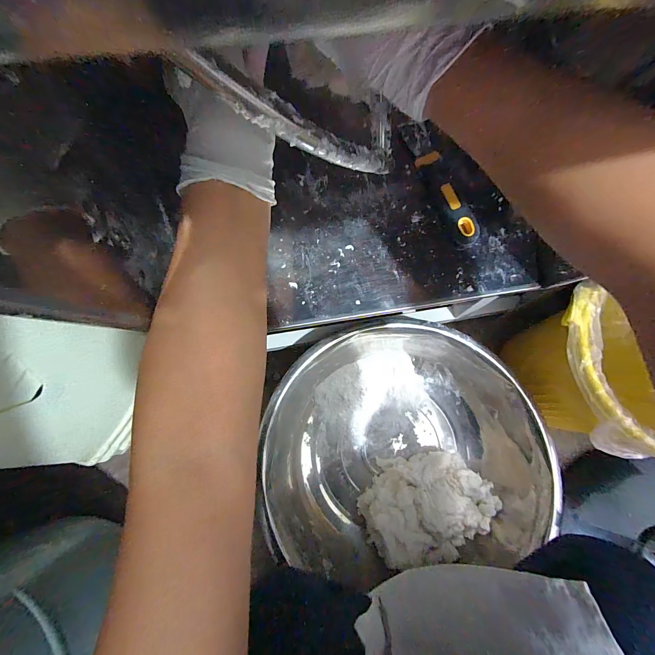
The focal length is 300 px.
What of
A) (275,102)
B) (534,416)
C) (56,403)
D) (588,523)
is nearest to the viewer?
(275,102)

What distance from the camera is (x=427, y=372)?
24.42 inches

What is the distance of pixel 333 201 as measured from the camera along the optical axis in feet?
1.129

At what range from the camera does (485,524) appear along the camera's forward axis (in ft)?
1.681

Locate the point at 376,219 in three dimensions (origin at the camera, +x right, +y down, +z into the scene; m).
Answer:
(0.056, -0.124, 0.343)

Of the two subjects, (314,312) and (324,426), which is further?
(324,426)

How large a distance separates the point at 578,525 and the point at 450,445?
31.5cm

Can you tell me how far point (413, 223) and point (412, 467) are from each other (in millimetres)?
422

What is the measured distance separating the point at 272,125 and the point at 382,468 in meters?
0.584

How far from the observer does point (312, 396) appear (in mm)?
592

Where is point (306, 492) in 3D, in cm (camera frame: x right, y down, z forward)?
(-3.8, 28.9, 52.2)

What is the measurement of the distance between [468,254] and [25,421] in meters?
0.555

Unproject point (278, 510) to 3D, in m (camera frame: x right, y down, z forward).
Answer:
(-0.076, 0.282, 0.457)

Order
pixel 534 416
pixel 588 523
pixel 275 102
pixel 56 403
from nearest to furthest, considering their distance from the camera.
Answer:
pixel 275 102, pixel 56 403, pixel 534 416, pixel 588 523

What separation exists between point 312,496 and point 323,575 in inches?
4.34

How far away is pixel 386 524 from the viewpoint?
501 millimetres

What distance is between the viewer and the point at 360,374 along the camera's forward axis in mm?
616

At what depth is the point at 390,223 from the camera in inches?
13.51

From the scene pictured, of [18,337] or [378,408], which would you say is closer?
[18,337]

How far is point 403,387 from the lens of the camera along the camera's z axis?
0.626m

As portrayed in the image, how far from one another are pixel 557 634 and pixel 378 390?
0.397 meters

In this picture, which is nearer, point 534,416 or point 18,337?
point 18,337

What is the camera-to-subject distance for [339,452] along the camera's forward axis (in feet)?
1.961
